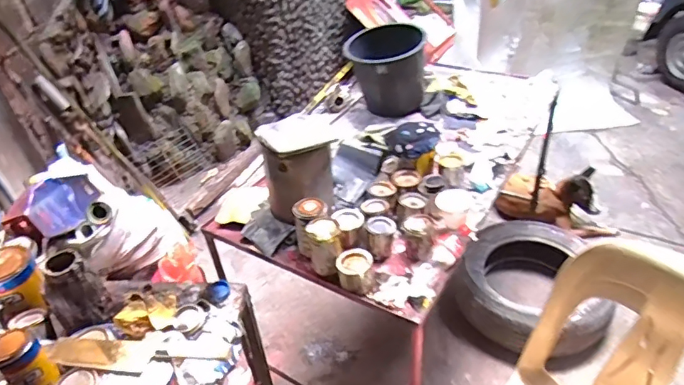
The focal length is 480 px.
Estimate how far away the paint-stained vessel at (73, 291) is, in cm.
91.5
